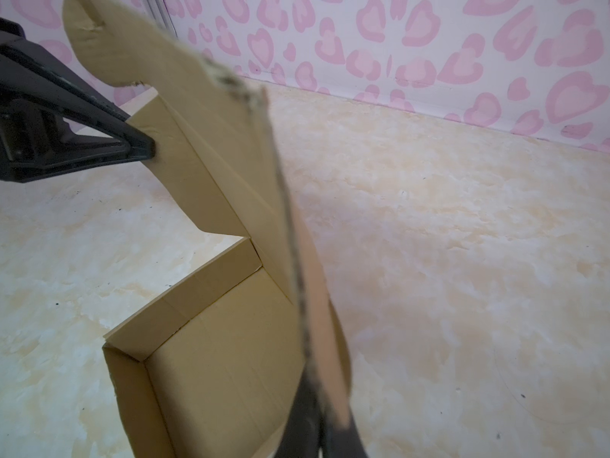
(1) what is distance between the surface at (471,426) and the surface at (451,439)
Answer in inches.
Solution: About 0.8 in.
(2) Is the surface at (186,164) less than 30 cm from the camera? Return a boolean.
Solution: True
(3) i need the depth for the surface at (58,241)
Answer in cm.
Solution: About 37.7 cm.
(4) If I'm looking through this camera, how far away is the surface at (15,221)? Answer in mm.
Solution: About 406 mm.
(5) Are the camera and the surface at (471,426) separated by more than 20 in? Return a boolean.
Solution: False
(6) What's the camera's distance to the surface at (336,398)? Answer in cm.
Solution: About 7.3 cm.
